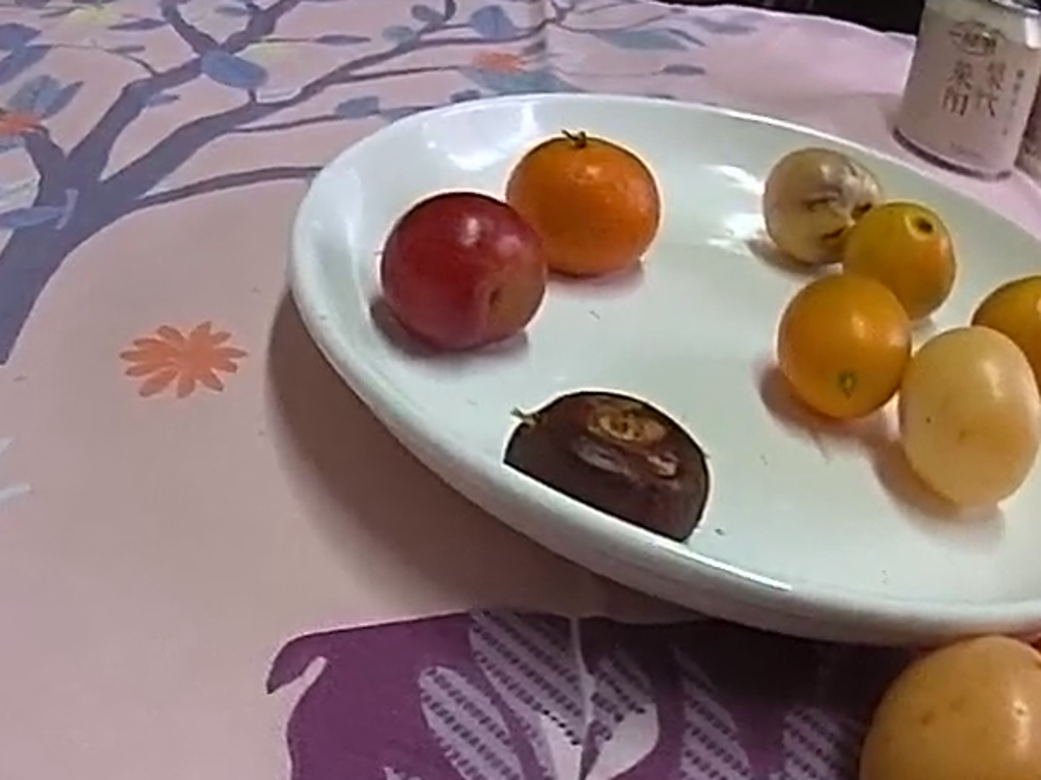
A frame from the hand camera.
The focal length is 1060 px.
Would a person facing the camera need to reach to their right to get the white oval plate near (698, 176)? -> No.
Which side of the pale yellow fruit near (969, 414), left or right as the camera sees it, would you poke so that it slides farther from the red plum? -> Left.
If fog creeps into the image from the bottom edge, which of the red plum or the pale yellow fruit near (969, 414) is swallowed first? -> The pale yellow fruit.
If this image were split down the middle into two tiles, which tile would hold the pale yellow fruit near (969, 414), right or left? -> Right.
Suppose you trimmed away the right half of the picture. Would most of the white oval plate near (698, 176) remain? -> No.
